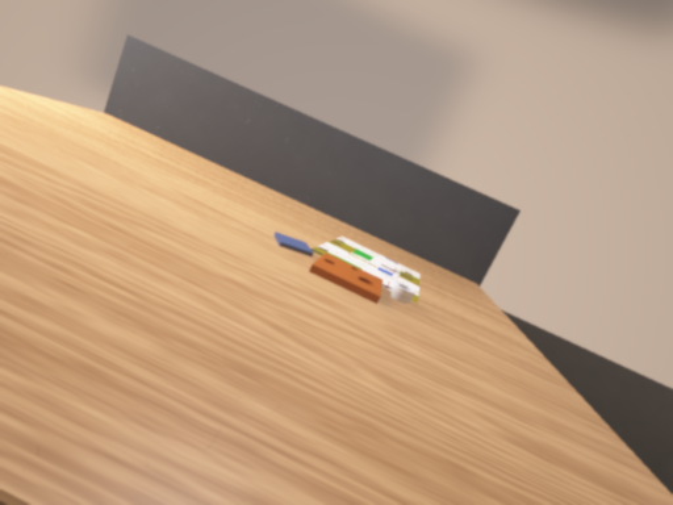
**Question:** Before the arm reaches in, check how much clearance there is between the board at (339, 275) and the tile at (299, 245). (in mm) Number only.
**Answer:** 16

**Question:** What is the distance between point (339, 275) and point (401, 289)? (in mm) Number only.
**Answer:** 114

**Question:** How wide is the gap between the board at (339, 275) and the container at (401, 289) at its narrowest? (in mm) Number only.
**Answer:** 18

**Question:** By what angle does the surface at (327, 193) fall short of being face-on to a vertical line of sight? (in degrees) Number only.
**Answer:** 90

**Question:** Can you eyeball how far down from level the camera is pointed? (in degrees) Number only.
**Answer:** 11

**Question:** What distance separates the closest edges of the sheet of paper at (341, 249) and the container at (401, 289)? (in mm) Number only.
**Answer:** 12

